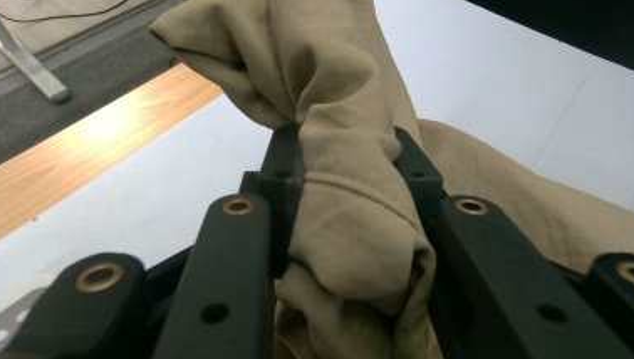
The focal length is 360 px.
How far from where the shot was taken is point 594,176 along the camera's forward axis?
36.5 centimetres

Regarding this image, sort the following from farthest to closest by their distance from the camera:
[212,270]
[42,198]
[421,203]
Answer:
1. [42,198]
2. [421,203]
3. [212,270]

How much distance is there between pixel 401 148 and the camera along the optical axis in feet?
0.322

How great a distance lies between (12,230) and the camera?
308 millimetres

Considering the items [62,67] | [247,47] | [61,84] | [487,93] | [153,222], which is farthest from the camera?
[62,67]

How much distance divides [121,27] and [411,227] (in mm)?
1856

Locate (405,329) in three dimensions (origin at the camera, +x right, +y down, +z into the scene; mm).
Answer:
(19, 32, 76)

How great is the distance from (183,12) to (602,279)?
134 millimetres

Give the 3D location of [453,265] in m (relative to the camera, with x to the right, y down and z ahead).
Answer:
(0.027, 0.017, 0.071)

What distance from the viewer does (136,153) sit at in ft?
1.123

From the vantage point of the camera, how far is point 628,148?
39.1 cm

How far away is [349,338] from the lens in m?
0.074

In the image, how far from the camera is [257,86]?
0.129 meters

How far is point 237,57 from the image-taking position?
0.426 feet

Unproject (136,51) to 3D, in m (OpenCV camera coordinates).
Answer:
(-0.740, -0.527, 1.476)

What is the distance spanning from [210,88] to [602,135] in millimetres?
443

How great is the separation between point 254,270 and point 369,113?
5.4 centimetres

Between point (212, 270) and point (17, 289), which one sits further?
point (17, 289)

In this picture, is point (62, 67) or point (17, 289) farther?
point (62, 67)

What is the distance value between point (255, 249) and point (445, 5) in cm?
58.3

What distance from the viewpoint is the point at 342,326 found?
0.244ft

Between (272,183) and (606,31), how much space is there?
0.624m

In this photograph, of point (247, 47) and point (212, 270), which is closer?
point (212, 270)
